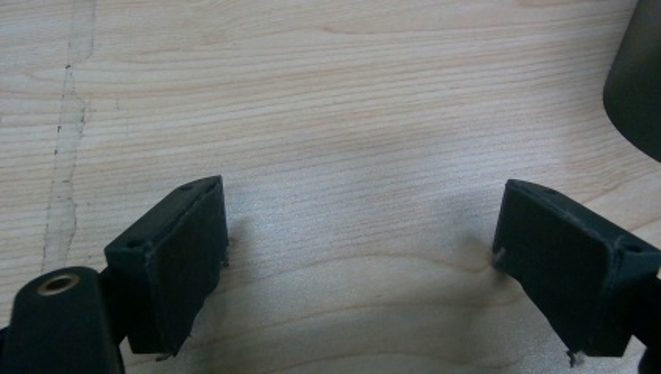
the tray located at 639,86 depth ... 142 millimeters
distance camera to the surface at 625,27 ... 177 millimeters
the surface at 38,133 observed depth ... 141 millimeters
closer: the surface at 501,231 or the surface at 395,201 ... the surface at 501,231
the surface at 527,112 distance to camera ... 156 millimeters
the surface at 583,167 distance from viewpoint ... 148 millimeters
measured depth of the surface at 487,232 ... 138 millimeters
